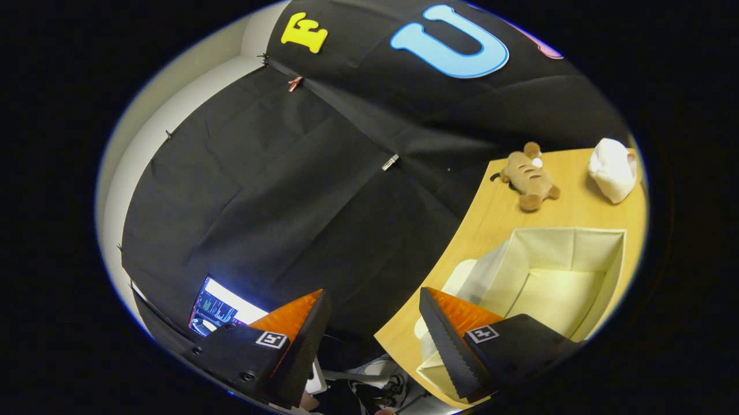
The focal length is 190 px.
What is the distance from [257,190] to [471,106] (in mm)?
936

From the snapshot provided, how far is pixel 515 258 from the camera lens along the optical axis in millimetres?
217

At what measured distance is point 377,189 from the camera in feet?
2.97

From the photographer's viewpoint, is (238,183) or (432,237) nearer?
(238,183)

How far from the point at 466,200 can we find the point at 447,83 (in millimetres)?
674

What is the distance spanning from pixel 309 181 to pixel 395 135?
48.4cm

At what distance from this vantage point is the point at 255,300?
26.36 inches

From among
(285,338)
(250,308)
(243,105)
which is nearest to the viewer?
(285,338)

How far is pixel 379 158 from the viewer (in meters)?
0.92

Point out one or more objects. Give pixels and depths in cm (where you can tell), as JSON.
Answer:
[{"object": "table", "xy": [496, 222], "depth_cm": 46.1}, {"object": "open storage box", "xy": [568, 271]}]

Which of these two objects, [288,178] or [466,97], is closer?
[466,97]

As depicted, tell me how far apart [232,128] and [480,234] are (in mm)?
1196

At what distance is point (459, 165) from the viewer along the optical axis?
82.4 centimetres

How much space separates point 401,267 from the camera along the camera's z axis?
0.91 metres

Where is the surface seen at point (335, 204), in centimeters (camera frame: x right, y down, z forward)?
(-17.5, -5.5, 83.6)

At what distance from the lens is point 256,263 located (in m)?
0.69

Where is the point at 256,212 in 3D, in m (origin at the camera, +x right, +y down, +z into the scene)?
(-0.518, -0.013, 0.713)

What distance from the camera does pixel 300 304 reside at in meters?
0.11
